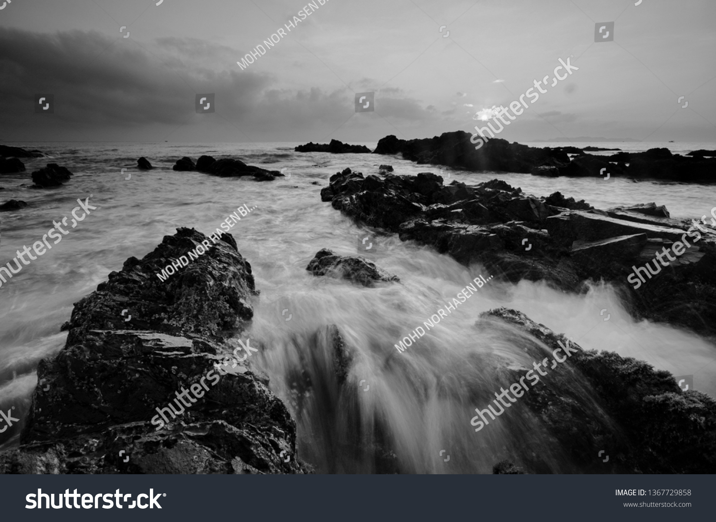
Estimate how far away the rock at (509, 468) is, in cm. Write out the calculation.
Endpoints: (492, 471), (524, 471)
Real size ≈ 35.9 cm
Apparent size = 524 - 492 = 32 px
Focal length ≈ 330 px
Distance from the camera = focal length · real size / apparent size = 330 · 35.9 / 32 = 370.2 cm
